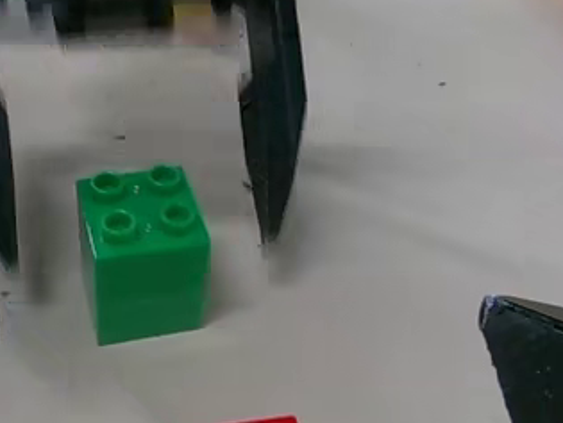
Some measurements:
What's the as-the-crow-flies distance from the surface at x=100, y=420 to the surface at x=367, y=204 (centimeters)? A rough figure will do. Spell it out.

twelve centimetres

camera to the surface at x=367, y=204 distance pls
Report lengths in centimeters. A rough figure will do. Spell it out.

twenty-five centimetres

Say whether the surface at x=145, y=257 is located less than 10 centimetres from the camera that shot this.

no

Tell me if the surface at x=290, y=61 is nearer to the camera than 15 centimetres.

no

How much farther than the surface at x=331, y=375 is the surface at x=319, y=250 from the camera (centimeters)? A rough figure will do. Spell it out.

three centimetres

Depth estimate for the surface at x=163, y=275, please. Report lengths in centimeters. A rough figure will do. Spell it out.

nineteen centimetres

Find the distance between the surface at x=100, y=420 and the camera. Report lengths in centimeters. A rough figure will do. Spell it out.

eighteen centimetres

